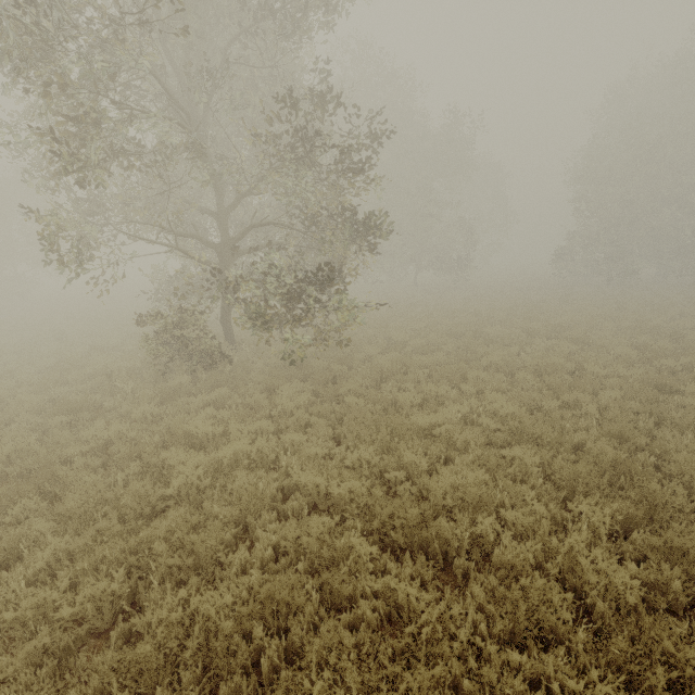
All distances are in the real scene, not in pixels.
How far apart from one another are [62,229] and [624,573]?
12.5 m

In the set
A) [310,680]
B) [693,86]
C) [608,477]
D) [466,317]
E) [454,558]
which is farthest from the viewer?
[693,86]

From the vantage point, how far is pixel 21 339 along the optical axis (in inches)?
658

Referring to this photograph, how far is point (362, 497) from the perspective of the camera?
5309 mm

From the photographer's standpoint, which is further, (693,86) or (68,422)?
(693,86)

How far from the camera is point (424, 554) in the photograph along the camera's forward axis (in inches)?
192

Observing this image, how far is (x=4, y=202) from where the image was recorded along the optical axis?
27562 mm

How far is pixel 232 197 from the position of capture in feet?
57.1

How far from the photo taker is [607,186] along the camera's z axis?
26031 millimetres

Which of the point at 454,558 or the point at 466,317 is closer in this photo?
the point at 454,558

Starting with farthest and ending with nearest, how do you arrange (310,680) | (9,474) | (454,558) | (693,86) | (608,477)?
(693,86) > (9,474) > (608,477) > (454,558) > (310,680)

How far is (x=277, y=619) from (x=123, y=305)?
2979 centimetres

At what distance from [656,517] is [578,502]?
2.88ft

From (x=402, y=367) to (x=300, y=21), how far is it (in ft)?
36.1

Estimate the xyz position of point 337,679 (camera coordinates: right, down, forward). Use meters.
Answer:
(-0.09, 3.05, 3.19)

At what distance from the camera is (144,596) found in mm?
4078

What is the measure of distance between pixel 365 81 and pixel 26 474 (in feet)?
101

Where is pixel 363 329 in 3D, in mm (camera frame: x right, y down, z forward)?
(786, -894, 17344)

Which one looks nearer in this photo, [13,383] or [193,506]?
[193,506]

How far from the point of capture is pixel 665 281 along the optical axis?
29.1 metres

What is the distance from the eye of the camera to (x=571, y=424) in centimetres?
740
